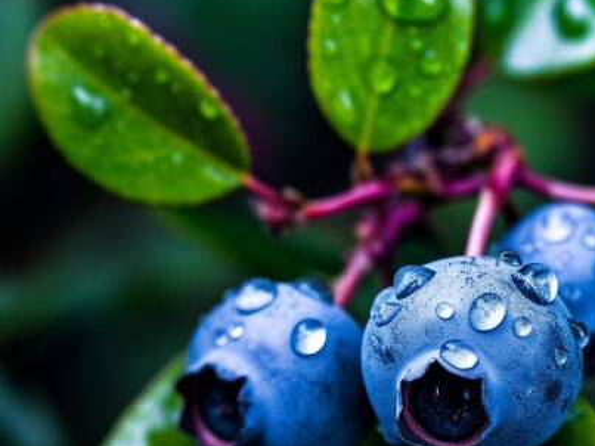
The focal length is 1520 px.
Q: What's the camera depth reading for the blueberry cluster? (Unit: cm)
A: 8
Q: How far is the blueberry cluster near x=417, y=355 from the water droplet near x=588, y=6? (Unit: cm)
A: 4
Q: Which of the two, the water droplet near x=588, y=6 or the ripe blueberry near x=471, y=358, is further from the camera?
A: water droplet
